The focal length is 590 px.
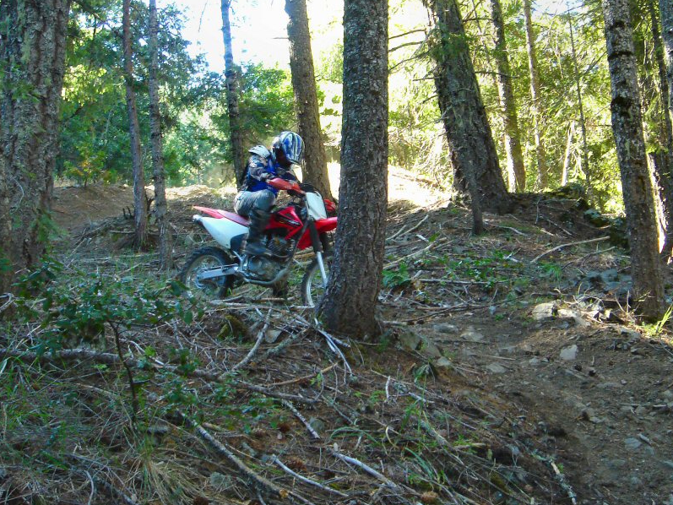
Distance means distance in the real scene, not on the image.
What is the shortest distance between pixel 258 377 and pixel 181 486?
1500mm

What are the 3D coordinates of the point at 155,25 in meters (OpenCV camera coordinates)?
(-3.67, -4.61, 11.90)

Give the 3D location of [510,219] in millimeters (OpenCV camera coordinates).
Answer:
(3343, -643, 11291)

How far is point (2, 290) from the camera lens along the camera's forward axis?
15.0 feet

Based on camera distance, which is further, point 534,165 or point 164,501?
point 534,165

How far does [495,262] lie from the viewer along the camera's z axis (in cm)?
896

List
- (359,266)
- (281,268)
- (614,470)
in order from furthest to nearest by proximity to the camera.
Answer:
(281,268), (359,266), (614,470)

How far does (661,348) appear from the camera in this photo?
6008 mm

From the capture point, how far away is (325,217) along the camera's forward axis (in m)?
7.06

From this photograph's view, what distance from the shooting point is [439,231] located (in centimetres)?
1084

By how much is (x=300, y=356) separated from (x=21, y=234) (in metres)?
2.94

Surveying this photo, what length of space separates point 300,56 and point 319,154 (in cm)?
207

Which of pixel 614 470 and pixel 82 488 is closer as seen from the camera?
pixel 82 488

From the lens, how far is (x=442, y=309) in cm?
771

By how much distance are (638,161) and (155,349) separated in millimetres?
5206

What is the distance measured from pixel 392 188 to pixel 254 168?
280 inches

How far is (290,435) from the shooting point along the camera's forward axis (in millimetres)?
4006

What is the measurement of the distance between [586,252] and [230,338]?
6.68m

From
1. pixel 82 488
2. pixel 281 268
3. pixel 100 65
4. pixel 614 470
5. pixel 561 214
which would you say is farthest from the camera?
pixel 100 65

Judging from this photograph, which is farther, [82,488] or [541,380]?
[541,380]

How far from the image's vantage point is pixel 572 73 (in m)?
16.7

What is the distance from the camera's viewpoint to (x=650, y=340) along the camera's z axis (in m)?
6.16

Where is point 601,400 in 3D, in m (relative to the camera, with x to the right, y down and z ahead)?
(2.41, 1.34, 5.40)
